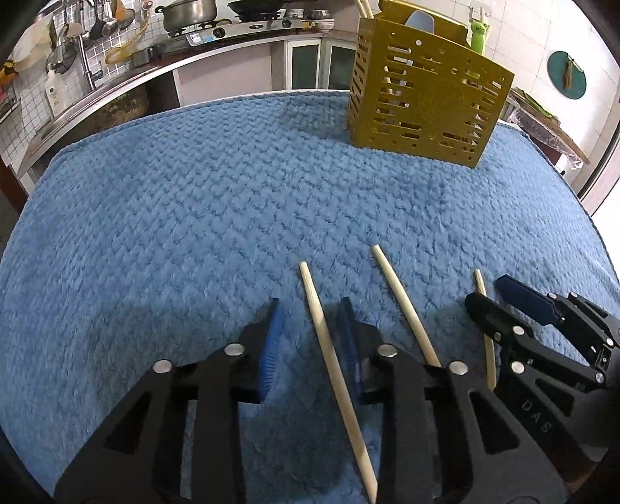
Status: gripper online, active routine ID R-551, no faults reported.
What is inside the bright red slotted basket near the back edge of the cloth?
The slotted basket is mustard yellow, not red, and it holds some utensils.
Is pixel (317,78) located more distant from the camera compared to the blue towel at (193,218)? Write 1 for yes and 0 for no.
1
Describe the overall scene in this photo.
A robot's dark grippers reach over a table covered with a textured blue cloth, where thin, light-coloured sticks lie. A mustard-yellow slotted container stands at the far edge. Behind it is a kitchen with a curved counter, a stove, pots and hanging utensils.
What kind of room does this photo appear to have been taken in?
It appears to have been taken in a kitchen.
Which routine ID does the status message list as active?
R-551
